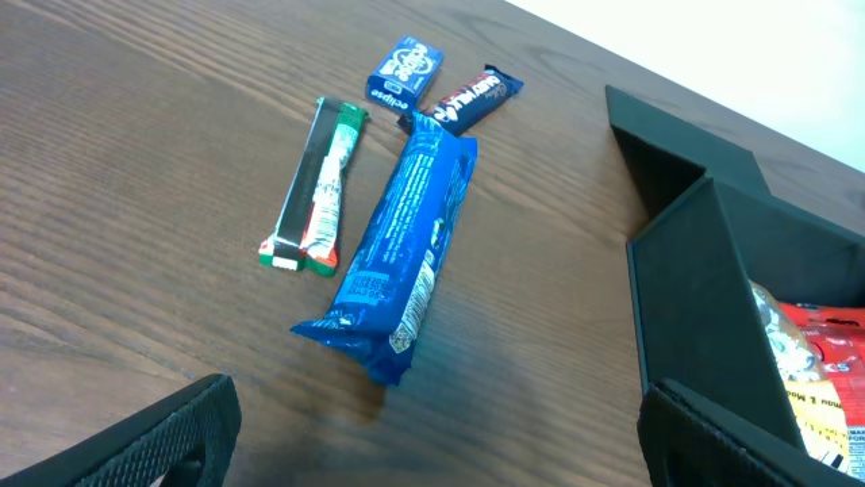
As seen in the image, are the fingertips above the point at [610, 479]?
Yes.
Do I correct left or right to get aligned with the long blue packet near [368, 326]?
Left.
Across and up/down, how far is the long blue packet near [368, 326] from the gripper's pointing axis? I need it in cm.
Left by 2.8 centimeters; down by 4.1 centimeters.
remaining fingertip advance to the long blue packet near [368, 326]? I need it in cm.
8.1 centimeters.
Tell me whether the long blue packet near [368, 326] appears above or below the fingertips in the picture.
Above.
